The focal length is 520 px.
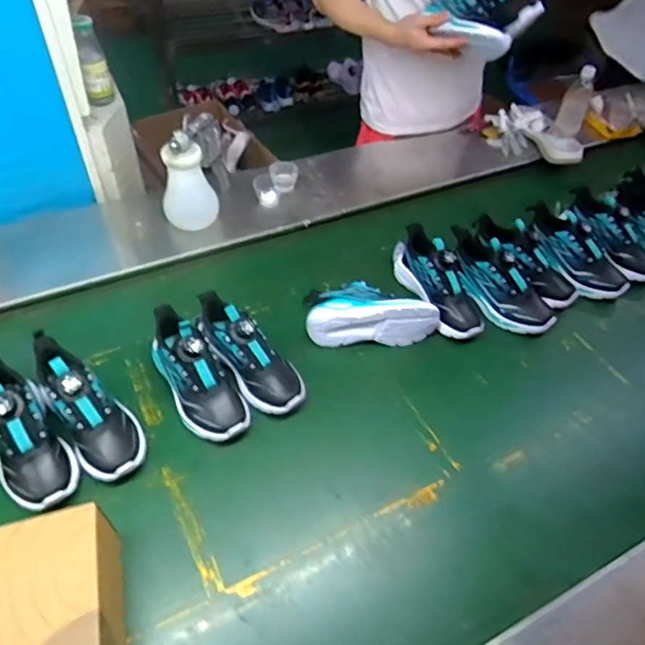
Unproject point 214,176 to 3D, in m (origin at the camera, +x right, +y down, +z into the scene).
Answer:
(-0.228, -0.308, 1.097)

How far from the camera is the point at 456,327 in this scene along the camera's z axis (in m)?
0.925

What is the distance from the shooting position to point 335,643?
633 millimetres

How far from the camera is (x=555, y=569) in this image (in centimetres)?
70.7

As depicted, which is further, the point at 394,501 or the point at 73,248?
the point at 73,248

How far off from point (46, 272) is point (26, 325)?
0.793 feet

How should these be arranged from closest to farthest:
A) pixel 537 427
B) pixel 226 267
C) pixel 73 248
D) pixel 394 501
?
pixel 394 501, pixel 537 427, pixel 226 267, pixel 73 248

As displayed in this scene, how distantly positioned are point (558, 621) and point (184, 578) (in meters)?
0.465

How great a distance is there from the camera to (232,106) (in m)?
2.304

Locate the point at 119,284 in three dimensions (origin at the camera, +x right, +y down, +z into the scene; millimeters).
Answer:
(-379, -71, 971)

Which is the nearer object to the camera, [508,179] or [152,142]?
[508,179]

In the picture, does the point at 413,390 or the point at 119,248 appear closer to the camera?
the point at 413,390

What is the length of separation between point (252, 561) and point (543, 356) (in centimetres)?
59.8

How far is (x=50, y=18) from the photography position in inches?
34.09

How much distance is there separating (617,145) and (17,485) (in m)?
1.468

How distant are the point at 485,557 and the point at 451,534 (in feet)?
0.168

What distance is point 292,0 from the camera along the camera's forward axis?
7.011ft

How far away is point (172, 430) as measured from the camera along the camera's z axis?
803 mm

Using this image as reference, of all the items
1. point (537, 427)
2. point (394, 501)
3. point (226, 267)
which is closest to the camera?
point (394, 501)

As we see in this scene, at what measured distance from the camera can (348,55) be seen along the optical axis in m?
2.436

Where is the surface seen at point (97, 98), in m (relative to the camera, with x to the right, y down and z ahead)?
(-0.464, -0.461, 1.073)

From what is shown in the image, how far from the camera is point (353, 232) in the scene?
1120mm

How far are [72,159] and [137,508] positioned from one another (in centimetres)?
72.0
